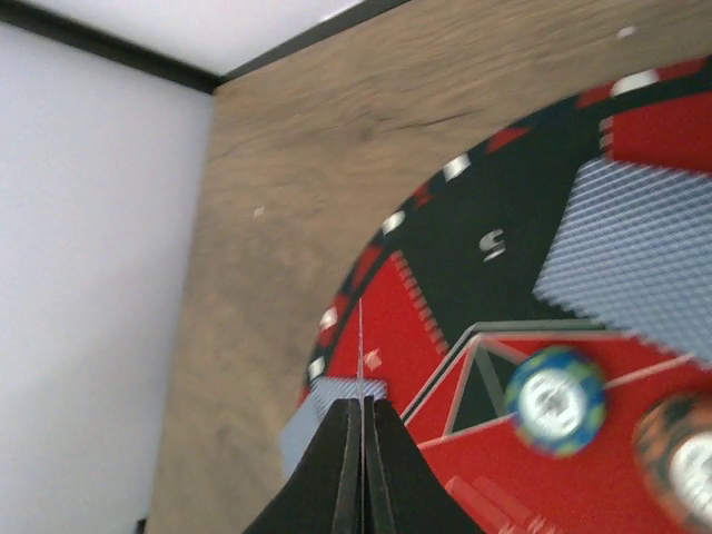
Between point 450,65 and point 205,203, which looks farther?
point 205,203

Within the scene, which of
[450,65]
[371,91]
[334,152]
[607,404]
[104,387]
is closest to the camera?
[607,404]

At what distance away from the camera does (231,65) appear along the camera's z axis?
1.884 feet

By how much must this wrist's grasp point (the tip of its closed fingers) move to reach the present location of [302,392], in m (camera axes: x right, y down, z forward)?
(-0.044, 0.069, 0.263)

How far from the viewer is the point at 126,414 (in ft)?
2.225

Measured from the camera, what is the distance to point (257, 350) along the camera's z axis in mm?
430

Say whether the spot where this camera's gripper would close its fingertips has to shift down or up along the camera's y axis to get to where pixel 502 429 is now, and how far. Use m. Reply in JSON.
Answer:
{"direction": "down", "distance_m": 0.045}

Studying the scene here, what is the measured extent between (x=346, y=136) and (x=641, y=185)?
0.226 meters

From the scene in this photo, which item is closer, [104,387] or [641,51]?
[641,51]

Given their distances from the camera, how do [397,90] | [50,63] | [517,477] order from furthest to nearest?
[50,63] → [397,90] → [517,477]

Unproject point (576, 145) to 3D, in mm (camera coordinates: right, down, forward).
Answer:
(102, -55, 196)

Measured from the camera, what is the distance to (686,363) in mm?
156

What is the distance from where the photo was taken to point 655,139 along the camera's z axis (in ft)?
0.561

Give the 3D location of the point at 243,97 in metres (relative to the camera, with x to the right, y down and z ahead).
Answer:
(-0.137, -0.210, 0.534)

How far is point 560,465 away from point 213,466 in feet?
1.359

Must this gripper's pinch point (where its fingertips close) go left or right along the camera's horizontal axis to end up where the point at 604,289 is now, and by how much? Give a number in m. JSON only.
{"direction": "right", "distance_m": 0.100}

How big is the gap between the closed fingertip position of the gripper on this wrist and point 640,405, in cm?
13.1

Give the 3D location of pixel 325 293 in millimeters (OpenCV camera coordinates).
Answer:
(-23, 21, 346)

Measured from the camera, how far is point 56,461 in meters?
0.631

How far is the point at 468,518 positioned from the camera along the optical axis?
5.2cm

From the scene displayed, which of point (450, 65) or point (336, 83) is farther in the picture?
point (336, 83)

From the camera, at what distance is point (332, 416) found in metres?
0.080

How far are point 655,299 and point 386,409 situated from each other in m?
0.129

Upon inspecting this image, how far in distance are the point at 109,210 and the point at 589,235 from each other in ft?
2.057

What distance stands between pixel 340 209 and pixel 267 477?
0.819ft

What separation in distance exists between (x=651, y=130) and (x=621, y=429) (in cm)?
12.0

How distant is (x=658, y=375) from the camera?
0.162 metres
